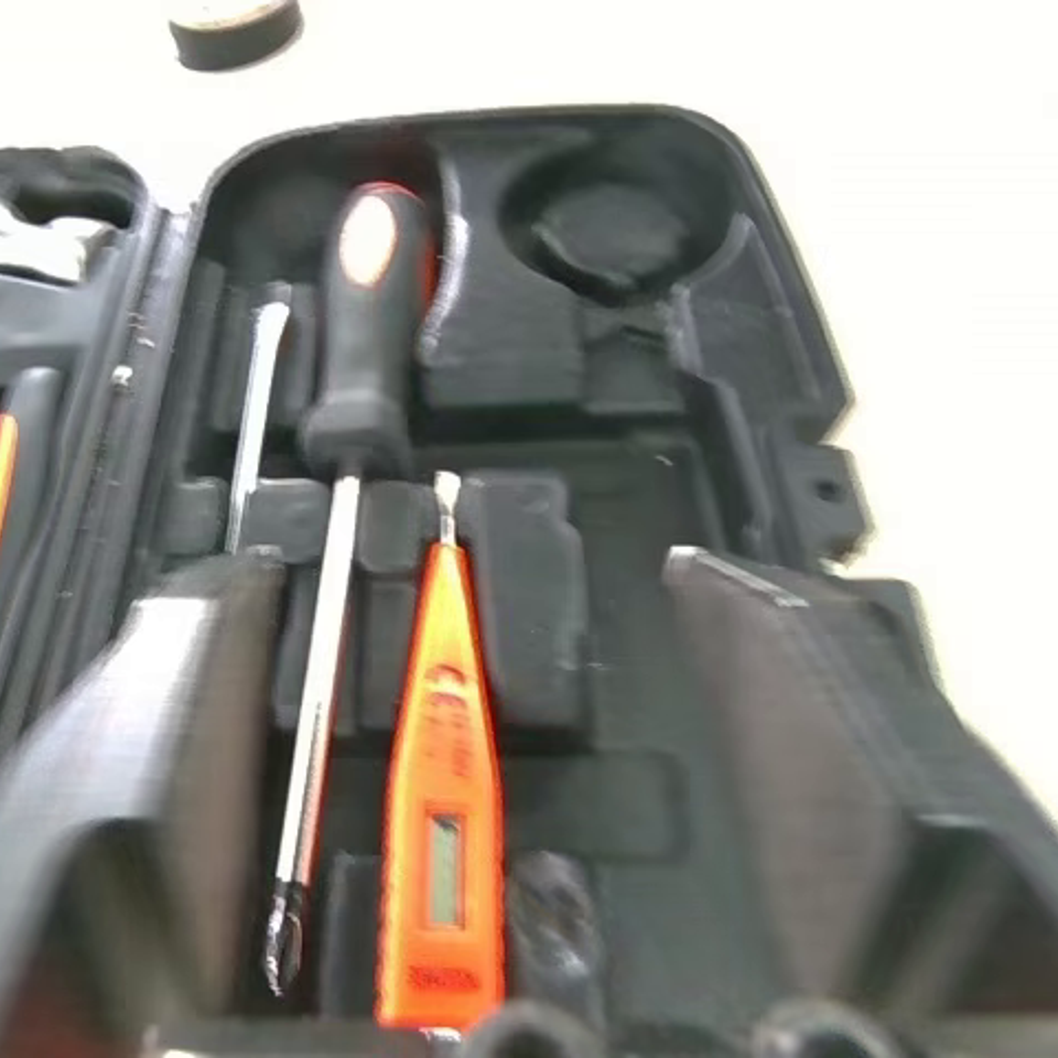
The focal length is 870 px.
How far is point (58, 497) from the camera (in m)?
0.171
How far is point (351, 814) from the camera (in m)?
0.154
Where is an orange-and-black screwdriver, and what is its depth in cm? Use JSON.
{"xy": [444, 882], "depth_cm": 11.0}
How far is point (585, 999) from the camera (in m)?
0.122
